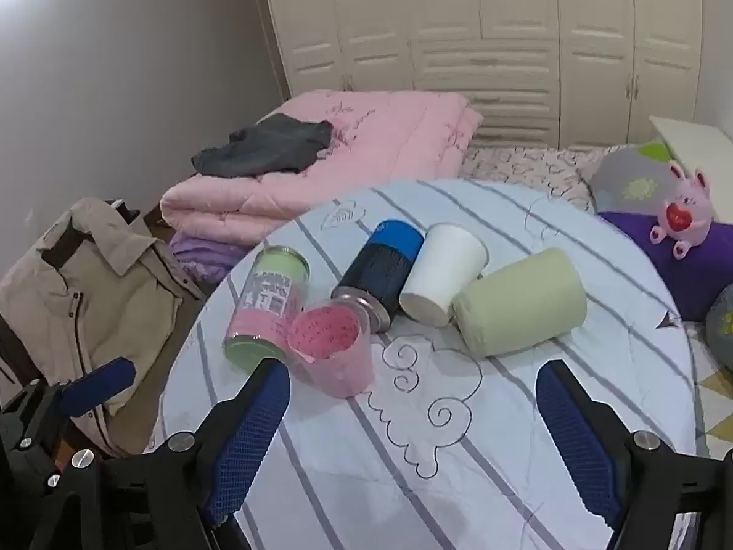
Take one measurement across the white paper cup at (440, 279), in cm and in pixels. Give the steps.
Physical size ≈ 10.1 cm
Endpoints: (420, 322), (466, 229)
Size in the image = sqrt((466 - 420)^2 + (322 - 229)^2) = 104 px
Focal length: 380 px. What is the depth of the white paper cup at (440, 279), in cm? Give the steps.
Distance from the camera = focal length * physical size / size in the image = 380 * 10.1 / 104 = 36.9 cm
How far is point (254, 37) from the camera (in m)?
2.860
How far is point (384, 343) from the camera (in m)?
0.360
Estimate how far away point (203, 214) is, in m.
1.110
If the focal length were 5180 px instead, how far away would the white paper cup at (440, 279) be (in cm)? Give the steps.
Distance from the camera = focal length * physical size / size in the image = 5180 * 10.1 / 104 = 503.1 cm
